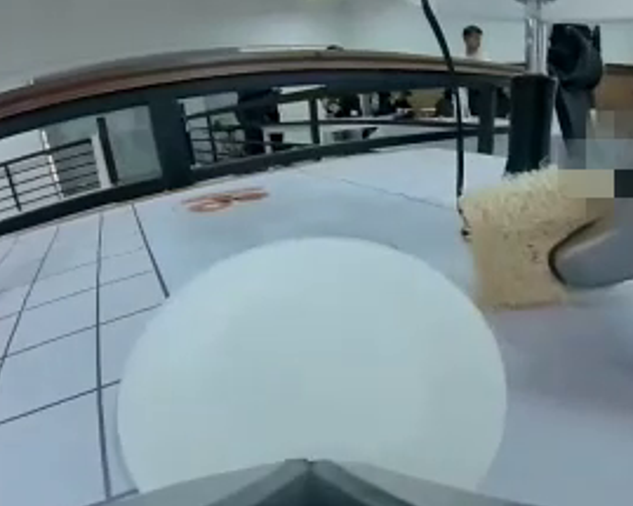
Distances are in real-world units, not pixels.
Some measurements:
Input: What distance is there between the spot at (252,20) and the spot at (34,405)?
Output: 749.8 cm
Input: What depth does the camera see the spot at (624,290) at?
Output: 19.8 cm
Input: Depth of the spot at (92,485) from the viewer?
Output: 10.1 cm
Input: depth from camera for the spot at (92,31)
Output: 477.4 cm
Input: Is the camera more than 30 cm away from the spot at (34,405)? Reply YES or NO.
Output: NO
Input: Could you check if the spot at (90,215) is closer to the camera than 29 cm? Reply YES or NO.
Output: NO
